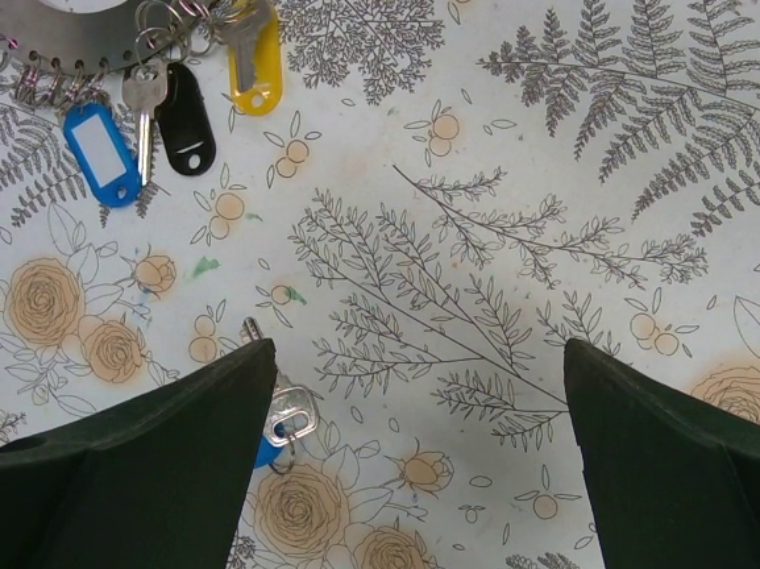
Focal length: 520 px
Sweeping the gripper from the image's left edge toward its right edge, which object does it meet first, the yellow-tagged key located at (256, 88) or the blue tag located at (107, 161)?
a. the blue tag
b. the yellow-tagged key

a

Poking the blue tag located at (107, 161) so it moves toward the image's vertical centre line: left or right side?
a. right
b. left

b

